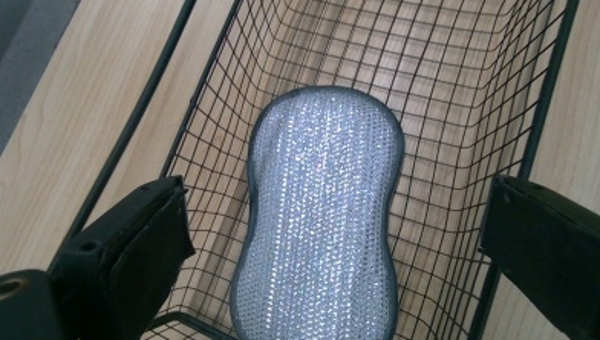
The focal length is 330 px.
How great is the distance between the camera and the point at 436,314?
191 mm

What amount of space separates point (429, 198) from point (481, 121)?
5.8 cm

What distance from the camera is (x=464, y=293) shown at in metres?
0.188

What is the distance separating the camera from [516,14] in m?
0.212

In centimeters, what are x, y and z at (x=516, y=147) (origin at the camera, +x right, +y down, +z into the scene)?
(12.9, -1.3, 19.8)

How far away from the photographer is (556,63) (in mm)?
124

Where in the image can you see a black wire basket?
(464, 78)

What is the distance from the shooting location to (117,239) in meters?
0.062

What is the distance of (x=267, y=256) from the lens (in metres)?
0.196

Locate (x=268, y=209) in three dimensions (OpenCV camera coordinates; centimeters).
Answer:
(-1.9, 2.4, 20.2)

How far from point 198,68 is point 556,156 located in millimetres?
247

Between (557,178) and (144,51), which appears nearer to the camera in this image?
(557,178)

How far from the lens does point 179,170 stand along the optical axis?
0.243 meters

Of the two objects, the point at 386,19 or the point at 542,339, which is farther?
the point at 386,19

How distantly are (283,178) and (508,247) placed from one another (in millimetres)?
136

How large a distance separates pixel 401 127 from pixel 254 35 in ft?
0.422

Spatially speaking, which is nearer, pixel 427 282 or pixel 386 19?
pixel 427 282

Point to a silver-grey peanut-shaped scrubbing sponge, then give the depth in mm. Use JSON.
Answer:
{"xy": [320, 222], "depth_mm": 194}

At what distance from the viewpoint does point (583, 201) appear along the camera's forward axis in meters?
0.186
